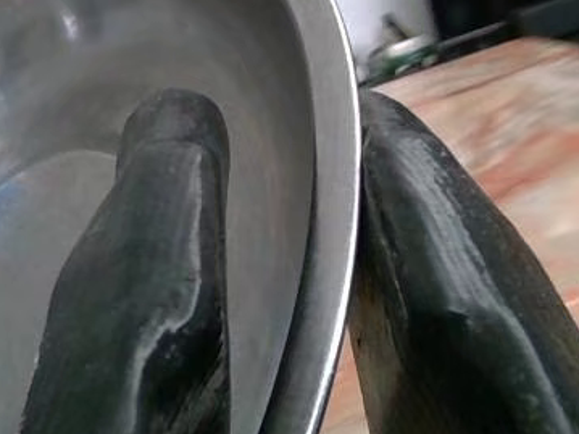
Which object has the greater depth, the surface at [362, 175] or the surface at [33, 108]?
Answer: The surface at [33, 108]
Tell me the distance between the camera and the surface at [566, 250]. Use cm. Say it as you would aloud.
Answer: Forty centimetres
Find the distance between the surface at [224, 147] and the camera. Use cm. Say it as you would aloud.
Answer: Nine centimetres
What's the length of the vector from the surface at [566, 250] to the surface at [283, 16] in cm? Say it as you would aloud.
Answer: Thirty-four centimetres
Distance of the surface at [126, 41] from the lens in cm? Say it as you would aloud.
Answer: Seventeen centimetres
